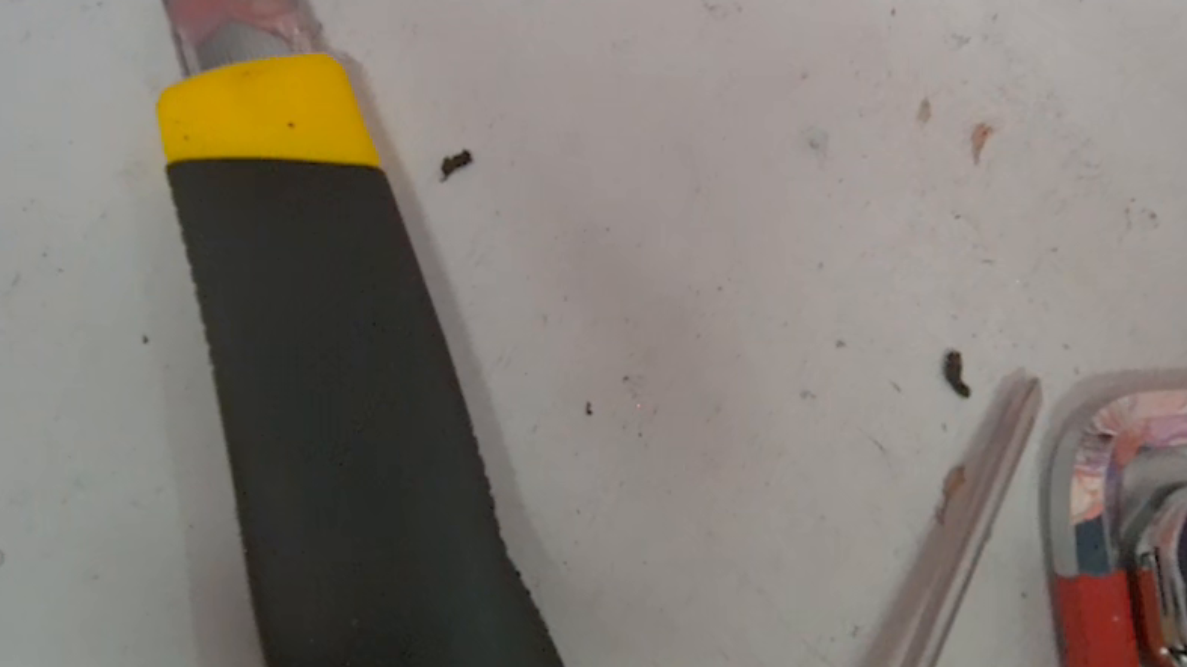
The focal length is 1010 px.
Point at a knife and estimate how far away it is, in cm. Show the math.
Pixel: (383, 540)
Endpoints: (246, 562), (486, 478)
Apparent size = sqrt((486 - 246)**2 + (562 - 478)**2) = 254 px
Real size ~ 3.4 cm
Distance from the camera = focal length * real size / apparent size = 1010 * 3.4 / 254 = 13.5 cm
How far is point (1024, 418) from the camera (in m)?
0.186
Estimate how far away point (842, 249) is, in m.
0.184
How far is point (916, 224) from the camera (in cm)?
18.9
